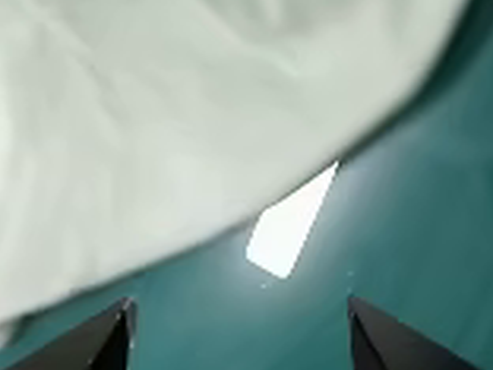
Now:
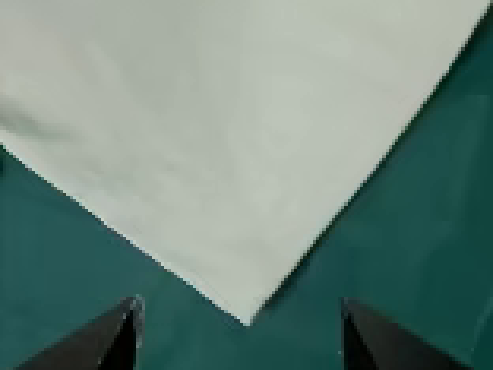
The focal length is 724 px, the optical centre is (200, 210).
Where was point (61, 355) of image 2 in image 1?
on the gripper
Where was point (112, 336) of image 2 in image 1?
on the gripper
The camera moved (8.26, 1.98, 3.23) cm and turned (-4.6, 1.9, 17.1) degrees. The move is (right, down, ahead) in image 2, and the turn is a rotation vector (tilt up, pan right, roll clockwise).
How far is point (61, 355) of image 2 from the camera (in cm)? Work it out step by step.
Same point in image 1: it moves with the camera, so can't triangulate
Depth: about 13.1 cm
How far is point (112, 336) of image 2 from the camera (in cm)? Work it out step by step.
Same point in image 1: it moves with the camera, so can't triangulate
Depth: about 14.1 cm
